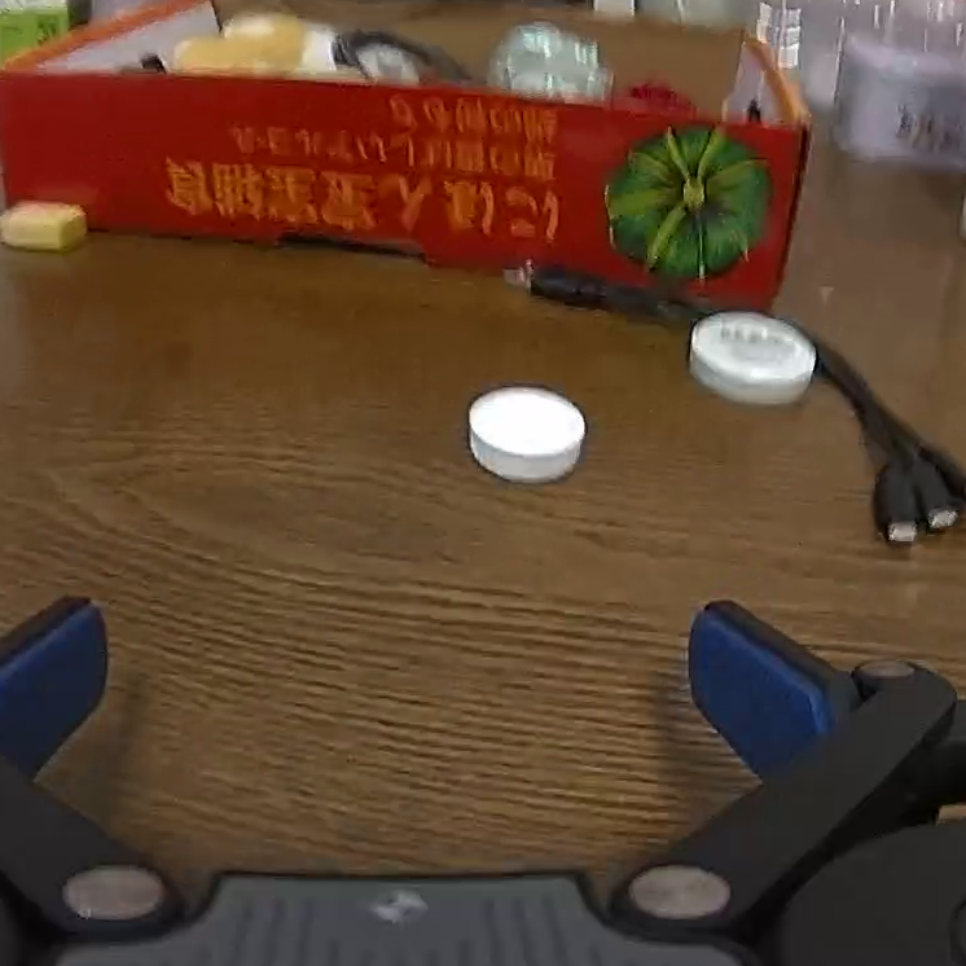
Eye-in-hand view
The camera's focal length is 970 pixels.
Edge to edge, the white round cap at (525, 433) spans 2.9 centimetres.
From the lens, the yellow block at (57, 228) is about 36.6 centimetres away.
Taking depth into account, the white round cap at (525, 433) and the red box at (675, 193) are 12.4 centimetres apart.
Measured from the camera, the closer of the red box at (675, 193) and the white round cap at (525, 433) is the white round cap.
